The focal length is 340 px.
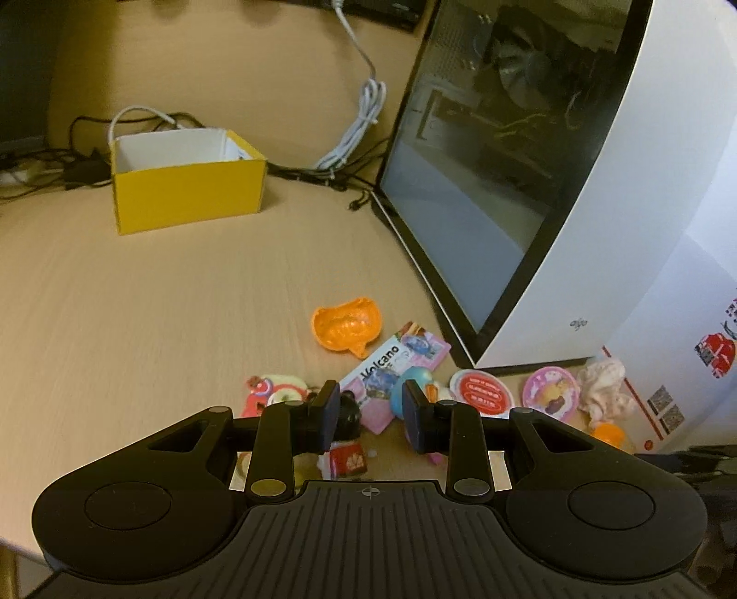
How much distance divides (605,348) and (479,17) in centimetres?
46.5

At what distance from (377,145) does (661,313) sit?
0.559m

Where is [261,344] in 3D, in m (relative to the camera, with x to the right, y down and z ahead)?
(-0.102, 0.037, 0.296)

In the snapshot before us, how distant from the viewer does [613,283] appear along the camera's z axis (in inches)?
11.62

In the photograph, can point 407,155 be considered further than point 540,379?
Yes

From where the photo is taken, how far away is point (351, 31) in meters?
0.427

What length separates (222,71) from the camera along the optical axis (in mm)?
464

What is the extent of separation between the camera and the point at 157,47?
0.389 meters

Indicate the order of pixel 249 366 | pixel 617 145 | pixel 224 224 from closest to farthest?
pixel 617 145, pixel 249 366, pixel 224 224

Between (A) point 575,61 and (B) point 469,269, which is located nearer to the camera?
(A) point 575,61

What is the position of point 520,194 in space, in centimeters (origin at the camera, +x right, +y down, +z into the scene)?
(12.6, -9.4, 27.2)

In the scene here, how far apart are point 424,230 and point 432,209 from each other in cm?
3.2

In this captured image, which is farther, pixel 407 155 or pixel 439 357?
pixel 407 155

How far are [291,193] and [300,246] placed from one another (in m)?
0.168

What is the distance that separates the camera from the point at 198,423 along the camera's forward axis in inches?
3.19

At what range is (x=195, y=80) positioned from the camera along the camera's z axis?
0.460 meters

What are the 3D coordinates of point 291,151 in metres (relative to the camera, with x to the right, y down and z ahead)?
(-0.161, -0.291, 0.605)

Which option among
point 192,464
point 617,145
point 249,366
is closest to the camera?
point 192,464

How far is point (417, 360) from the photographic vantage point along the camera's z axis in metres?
0.298

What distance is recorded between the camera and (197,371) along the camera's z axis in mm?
250

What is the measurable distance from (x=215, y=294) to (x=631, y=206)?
0.405 metres

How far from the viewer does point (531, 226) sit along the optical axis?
0.259 metres

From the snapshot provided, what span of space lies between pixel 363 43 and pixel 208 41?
27.9 centimetres
